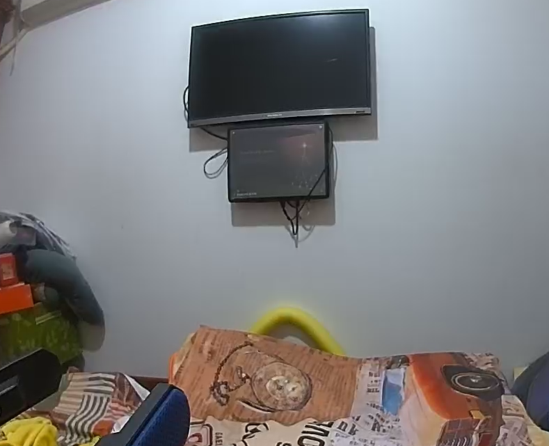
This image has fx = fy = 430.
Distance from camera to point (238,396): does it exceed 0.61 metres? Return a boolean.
true
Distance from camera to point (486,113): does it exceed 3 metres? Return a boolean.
false
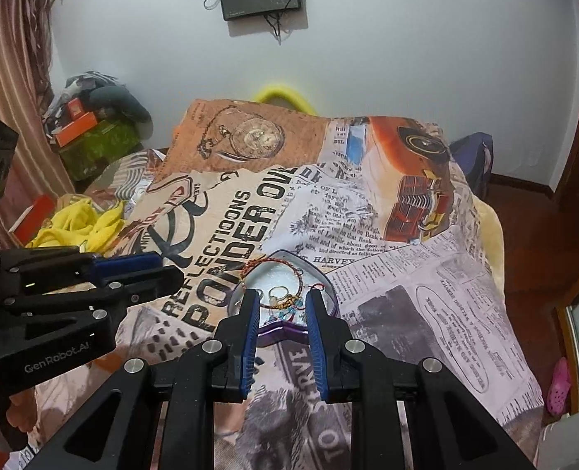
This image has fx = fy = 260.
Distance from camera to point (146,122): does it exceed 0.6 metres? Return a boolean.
true
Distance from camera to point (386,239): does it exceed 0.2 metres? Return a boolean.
true
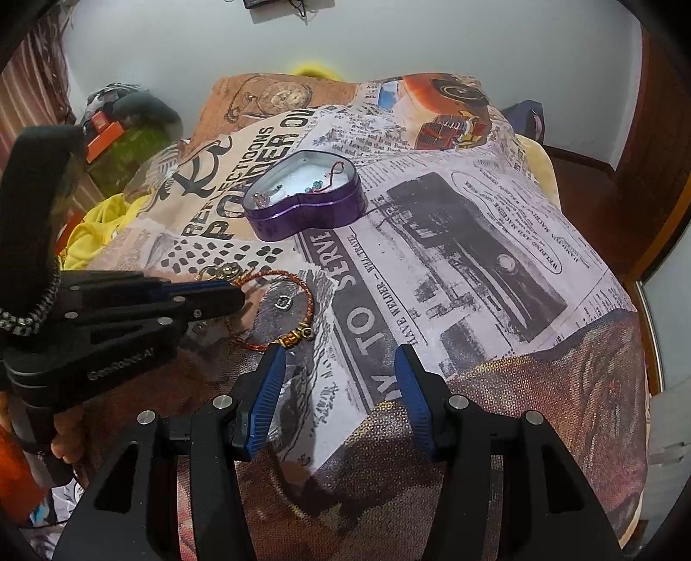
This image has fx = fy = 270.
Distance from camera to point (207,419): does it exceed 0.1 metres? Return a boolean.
false
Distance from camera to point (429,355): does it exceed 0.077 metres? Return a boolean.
true
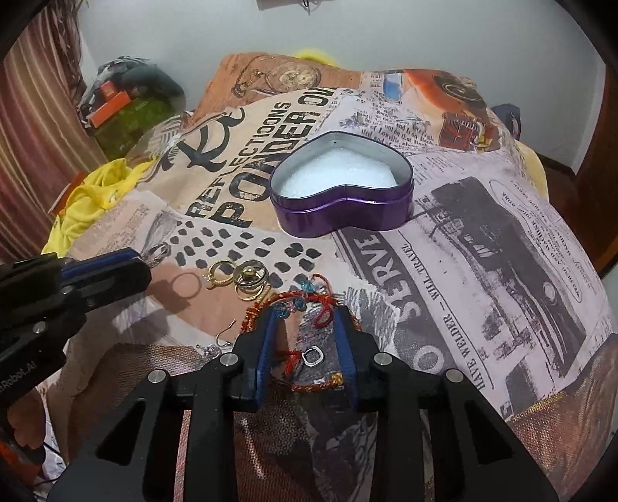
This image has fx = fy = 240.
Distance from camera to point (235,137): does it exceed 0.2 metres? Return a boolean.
true
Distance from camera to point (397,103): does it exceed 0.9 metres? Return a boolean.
false
